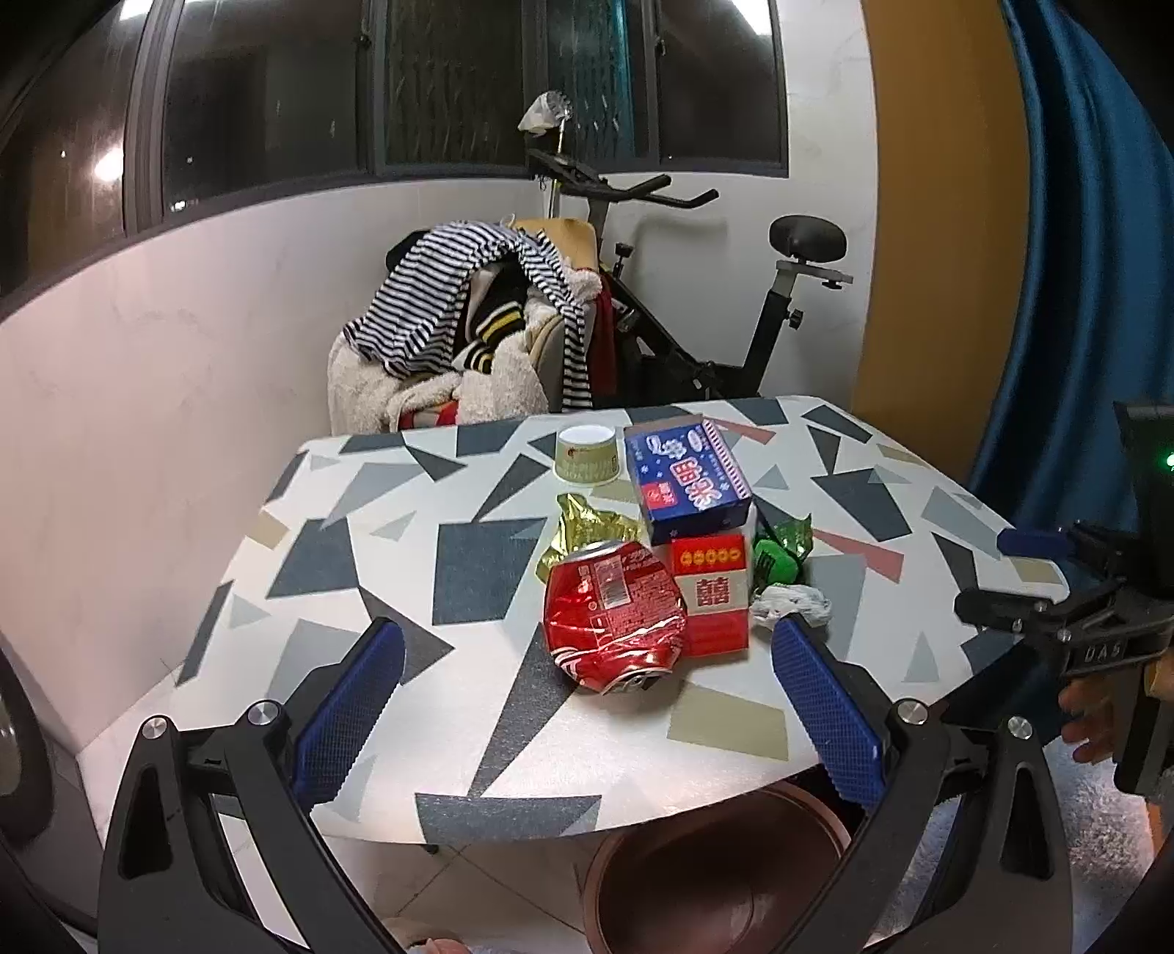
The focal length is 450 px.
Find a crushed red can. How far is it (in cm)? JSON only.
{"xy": [615, 614], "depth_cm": 30.8}
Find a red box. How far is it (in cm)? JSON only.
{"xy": [712, 592], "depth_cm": 31.6}
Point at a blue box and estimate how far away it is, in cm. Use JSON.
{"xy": [689, 478], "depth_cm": 33.8}
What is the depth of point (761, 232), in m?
1.163
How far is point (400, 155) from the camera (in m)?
1.159
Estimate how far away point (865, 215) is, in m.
0.945
